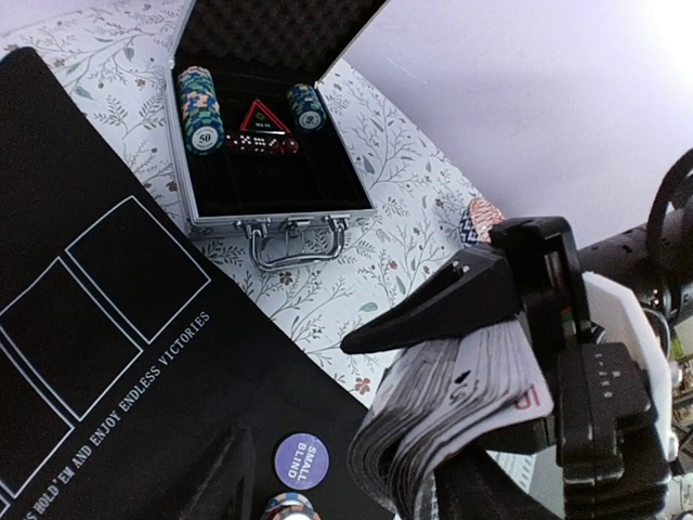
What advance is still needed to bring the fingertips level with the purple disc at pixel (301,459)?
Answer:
I'd say 10.1 centimetres.
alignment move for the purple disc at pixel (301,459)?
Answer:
3.3 centimetres to the left and 16.7 centimetres down should do it.
